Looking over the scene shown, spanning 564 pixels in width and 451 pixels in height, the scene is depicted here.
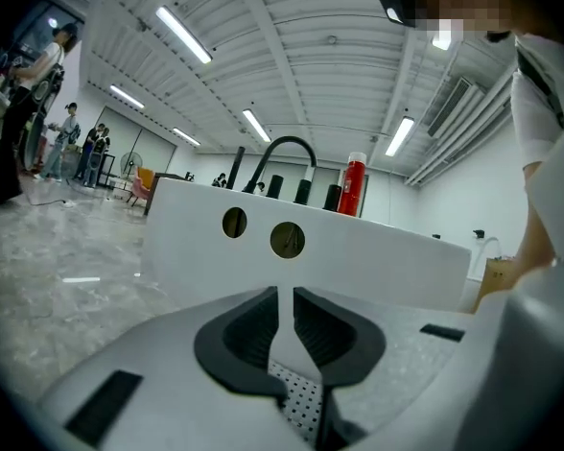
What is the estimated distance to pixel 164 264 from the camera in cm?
66.8

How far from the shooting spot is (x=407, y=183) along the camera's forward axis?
3.286 m

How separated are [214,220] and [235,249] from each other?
0.502ft

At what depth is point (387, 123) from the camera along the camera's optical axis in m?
1.922

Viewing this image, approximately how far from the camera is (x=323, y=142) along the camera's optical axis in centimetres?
357.1

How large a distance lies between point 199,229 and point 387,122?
3.241 m

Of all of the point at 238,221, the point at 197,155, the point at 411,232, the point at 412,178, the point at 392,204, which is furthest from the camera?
the point at 197,155

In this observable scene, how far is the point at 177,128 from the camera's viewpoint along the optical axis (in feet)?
13.343

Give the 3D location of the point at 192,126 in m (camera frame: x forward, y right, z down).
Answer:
(4.012, -3.202, -3.453)

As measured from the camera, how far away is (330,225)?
402mm

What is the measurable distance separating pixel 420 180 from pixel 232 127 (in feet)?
18.515

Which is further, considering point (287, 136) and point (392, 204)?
point (392, 204)

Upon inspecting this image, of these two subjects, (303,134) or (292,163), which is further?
(292,163)

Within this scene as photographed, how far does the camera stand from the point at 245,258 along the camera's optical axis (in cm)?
48.5

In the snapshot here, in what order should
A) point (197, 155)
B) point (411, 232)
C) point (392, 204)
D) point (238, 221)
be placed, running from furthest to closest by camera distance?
point (197, 155)
point (392, 204)
point (238, 221)
point (411, 232)

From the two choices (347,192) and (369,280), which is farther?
(347,192)

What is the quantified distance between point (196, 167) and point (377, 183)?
24.179ft

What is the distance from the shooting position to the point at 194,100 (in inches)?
106.52

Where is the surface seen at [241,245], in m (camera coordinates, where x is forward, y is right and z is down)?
(0.493, -0.141, 0.069)

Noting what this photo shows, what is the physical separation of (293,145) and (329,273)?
4571 millimetres

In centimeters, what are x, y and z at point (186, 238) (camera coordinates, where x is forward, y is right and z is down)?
(59.3, -43.2, 6.2)

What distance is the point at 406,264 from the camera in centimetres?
31.6

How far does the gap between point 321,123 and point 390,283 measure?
3629 mm
